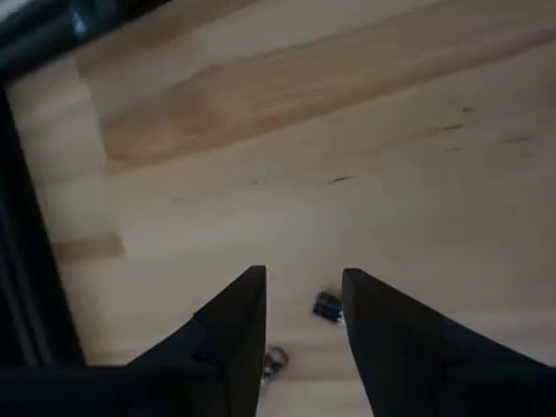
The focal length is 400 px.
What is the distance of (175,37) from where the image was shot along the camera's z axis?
6.87 inches

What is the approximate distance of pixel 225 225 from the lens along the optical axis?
18.2cm

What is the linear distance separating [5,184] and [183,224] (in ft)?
0.375

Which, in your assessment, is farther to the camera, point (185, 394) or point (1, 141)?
point (1, 141)

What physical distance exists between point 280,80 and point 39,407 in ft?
0.481

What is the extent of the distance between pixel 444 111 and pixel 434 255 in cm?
5.3

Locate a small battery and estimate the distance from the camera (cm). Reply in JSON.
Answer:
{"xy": [327, 305], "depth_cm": 16.9}

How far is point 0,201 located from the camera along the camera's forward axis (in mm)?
218

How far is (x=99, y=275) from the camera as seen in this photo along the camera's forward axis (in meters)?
0.217

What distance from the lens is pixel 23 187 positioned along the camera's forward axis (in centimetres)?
22.1

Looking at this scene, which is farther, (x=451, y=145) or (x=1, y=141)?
(x=1, y=141)

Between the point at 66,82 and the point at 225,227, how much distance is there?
116mm

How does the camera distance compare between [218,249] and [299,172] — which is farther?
[218,249]

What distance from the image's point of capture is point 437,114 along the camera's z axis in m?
0.142

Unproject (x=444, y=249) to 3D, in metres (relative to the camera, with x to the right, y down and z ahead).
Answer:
(0.062, 0.016, 0.149)

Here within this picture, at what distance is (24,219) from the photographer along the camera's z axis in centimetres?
22.1

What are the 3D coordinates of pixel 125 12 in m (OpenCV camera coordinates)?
(-0.068, -0.087, 0.174)

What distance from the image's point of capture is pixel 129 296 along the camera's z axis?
0.692ft
